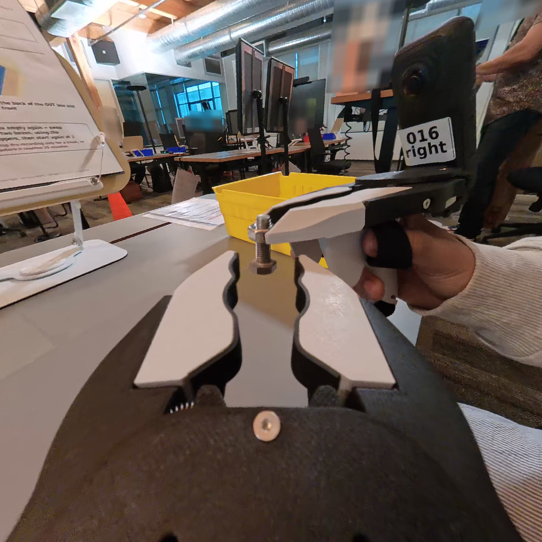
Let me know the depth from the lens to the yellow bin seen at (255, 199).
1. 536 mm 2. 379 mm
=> 2. 379 mm
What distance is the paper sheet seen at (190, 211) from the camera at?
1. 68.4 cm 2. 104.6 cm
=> 1. 68.4 cm
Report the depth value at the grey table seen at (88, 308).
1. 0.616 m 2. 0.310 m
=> 2. 0.310 m
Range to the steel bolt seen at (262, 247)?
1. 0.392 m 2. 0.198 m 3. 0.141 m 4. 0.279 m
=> 3. 0.141 m
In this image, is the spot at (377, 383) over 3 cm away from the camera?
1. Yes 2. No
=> 1. Yes
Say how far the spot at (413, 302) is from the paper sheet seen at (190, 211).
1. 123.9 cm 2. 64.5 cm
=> 2. 64.5 cm
